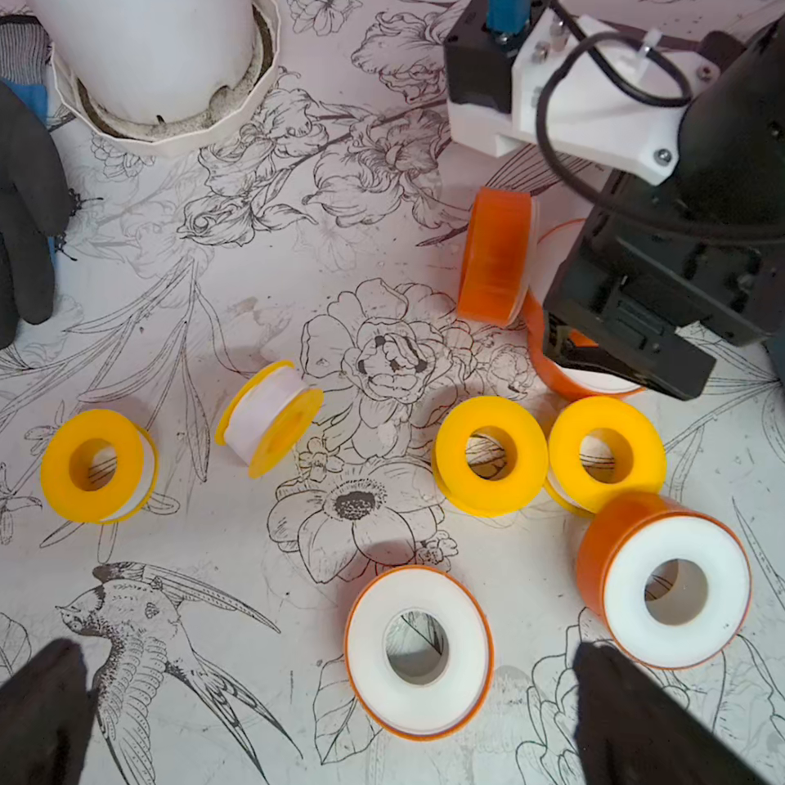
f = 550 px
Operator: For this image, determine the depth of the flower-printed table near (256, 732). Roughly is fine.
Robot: Looks like 28 centimeters.
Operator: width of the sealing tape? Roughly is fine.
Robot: That'd be about 6 centimeters.
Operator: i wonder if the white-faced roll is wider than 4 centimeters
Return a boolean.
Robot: True
